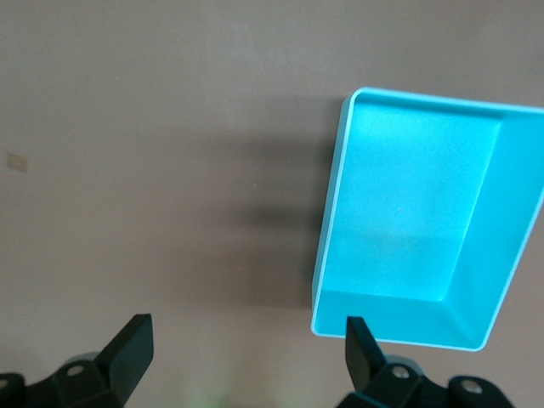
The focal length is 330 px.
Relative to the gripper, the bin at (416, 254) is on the right.
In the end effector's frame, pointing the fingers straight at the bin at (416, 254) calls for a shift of 23.6 cm to the right and 5.7 cm down.
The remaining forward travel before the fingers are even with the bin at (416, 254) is 34.0 cm.
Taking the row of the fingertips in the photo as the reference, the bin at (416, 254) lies above it.
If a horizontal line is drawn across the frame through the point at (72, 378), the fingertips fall above it.
